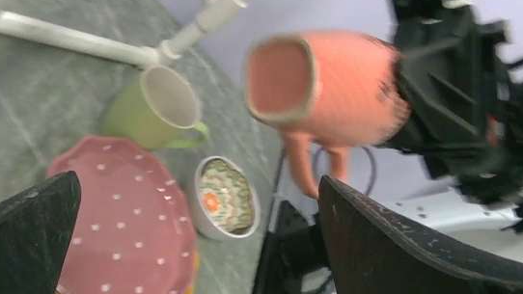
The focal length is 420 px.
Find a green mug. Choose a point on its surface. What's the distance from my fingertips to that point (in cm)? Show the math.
Where the fingertips would meet: pixel (196, 183), depth ≈ 14.9 cm
Green mug: pixel (153, 113), depth ≈ 43.3 cm
Forward = object depth − fingertip depth = 43.3 − 14.9 = 28.4 cm
Right of the fingertips ≈ -5.6 cm
Down from the fingertips ≈ -4.0 cm
Total distance = √(forward² + right² + down²) = √(28.4² + (-5.6)² + (-4.0)²) = 29.2 cm
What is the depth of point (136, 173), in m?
0.466
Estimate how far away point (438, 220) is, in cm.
54.4
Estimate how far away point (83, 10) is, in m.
0.584
